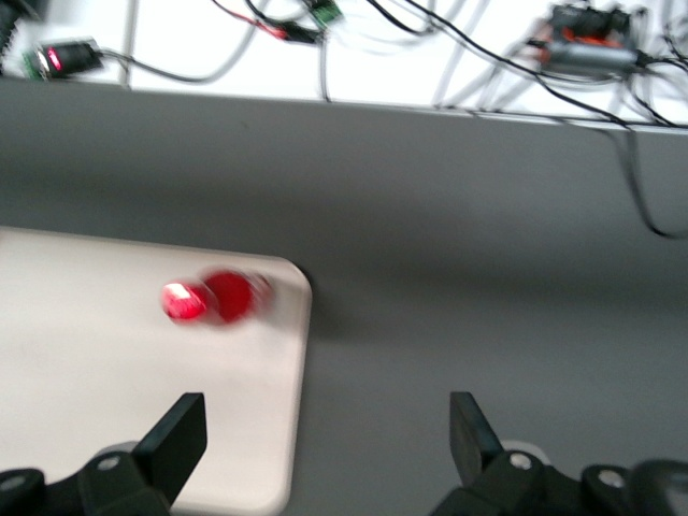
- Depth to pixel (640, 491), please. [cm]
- About 8.2 centimeters from the camera.
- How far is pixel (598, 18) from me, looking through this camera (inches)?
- Roughly 17.7 inches.
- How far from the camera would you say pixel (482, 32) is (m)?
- I'd estimate 0.475 meters.
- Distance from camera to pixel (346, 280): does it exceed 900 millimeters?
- No.
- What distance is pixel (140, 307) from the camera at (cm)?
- That's 45.6 centimeters.
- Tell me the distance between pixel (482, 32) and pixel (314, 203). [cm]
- approx 27.8 centimeters
